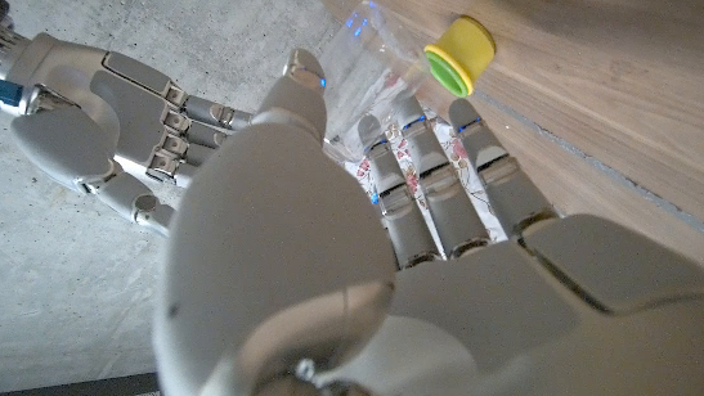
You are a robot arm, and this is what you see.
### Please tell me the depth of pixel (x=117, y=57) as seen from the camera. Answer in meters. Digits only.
0.242

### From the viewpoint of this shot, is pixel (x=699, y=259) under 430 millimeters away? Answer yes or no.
yes

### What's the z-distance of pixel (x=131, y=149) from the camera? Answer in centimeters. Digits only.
23.5

